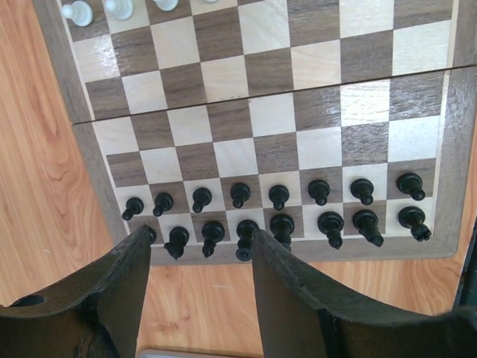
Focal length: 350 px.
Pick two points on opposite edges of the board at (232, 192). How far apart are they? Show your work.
Physical size ≈ 28.4 cm
Endpoints: (104, 210), (468, 159)
Size in the image = √((468 − 104)² + (210 − 159)²) = 368 px
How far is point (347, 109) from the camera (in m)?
0.233
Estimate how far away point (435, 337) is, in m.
0.038
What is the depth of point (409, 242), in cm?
26.6
